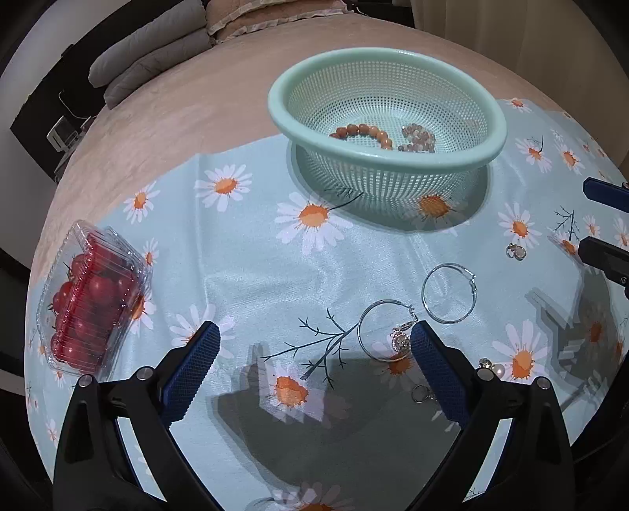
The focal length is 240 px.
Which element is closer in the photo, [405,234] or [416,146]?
[405,234]

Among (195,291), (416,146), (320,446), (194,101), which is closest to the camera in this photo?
(320,446)

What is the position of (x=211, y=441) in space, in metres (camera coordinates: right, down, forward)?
(-0.074, 0.133, 0.124)

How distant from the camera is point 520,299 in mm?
141

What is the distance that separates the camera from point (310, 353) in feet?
0.493

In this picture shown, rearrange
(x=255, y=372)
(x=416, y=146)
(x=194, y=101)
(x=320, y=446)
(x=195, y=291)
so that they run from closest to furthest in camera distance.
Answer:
1. (x=320, y=446)
2. (x=255, y=372)
3. (x=195, y=291)
4. (x=416, y=146)
5. (x=194, y=101)

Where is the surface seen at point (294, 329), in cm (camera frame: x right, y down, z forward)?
(-1.3, 5.0, 15.9)

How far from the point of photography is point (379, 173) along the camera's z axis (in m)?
0.155

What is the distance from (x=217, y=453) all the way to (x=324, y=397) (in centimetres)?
9.1

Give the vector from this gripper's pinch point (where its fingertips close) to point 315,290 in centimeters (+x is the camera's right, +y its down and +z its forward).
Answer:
(0.1, -1.1, 4.0)

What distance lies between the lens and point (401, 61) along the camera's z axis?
0.198 meters

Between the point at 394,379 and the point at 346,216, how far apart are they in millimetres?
127

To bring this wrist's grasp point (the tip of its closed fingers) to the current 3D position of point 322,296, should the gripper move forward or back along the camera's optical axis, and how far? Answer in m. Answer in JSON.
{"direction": "forward", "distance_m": 0.037}

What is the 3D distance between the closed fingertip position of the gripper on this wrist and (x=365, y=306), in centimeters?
4.8

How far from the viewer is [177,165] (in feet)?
0.846

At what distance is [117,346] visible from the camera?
17.1 cm

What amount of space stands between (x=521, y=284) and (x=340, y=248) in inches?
6.30

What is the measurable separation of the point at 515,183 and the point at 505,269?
0.111 meters

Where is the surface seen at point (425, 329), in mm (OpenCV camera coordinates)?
(51, 34, 99)

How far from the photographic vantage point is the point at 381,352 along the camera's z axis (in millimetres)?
147

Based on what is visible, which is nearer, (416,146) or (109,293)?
(109,293)

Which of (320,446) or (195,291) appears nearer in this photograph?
(320,446)

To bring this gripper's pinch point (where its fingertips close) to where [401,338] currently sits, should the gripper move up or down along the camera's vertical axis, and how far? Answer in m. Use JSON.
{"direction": "down", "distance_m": 0.021}

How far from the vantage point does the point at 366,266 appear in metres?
0.174

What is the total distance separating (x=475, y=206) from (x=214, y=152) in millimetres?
286

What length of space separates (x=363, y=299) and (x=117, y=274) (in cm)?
22.0

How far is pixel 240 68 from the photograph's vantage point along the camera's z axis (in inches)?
16.30
